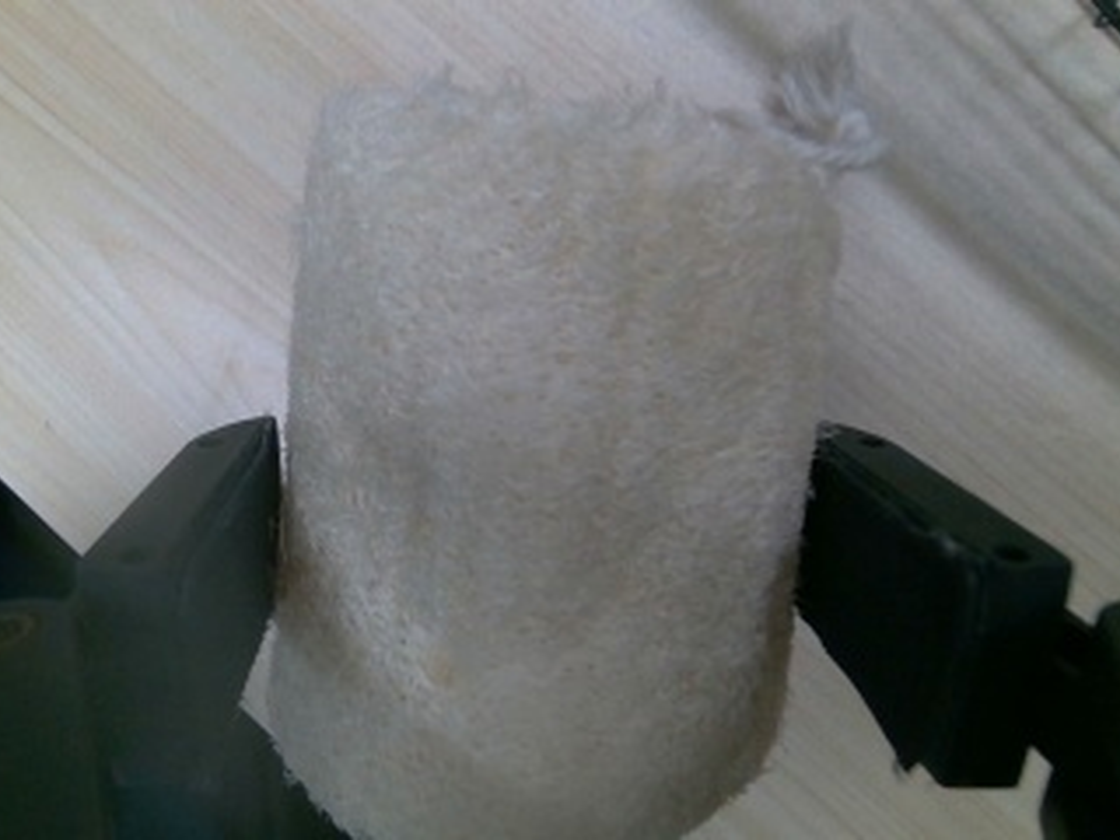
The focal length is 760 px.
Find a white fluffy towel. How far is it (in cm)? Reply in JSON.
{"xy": [572, 253], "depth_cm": 6.7}
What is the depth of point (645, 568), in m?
0.075
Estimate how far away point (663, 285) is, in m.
0.068
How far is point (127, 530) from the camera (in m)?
0.073
